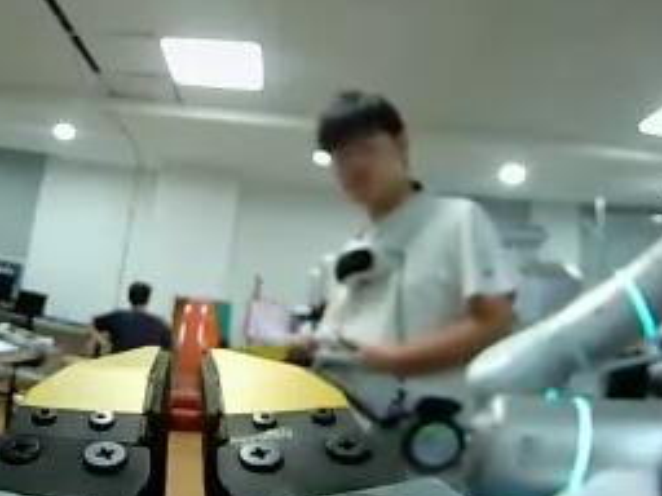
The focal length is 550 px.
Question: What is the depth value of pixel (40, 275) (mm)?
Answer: 4676 millimeters.

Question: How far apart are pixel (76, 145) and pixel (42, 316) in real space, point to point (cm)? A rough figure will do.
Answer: Straight line: 170 centimeters.

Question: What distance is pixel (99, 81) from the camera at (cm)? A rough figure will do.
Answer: Around 359 centimeters.

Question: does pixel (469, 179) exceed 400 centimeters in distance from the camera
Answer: Yes.

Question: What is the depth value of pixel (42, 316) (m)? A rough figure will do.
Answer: The camera is 4.71 meters from pixel (42, 316).

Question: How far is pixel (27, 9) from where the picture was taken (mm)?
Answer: It's 2571 millimeters away.

